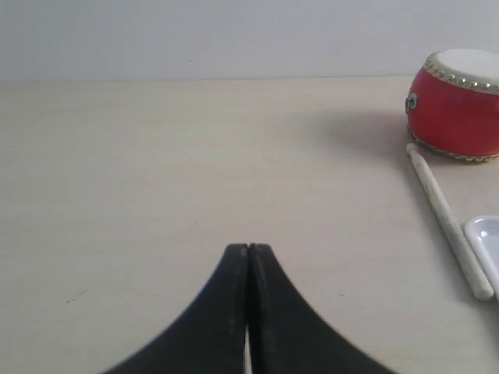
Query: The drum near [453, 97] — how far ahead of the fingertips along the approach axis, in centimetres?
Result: 33.7 centimetres
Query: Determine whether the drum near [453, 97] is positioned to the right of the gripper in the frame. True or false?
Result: True
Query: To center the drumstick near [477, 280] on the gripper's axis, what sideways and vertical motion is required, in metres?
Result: Right: 0.189 metres and down: 0.128 metres
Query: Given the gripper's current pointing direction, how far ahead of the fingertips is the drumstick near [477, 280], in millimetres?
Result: 169 millimetres
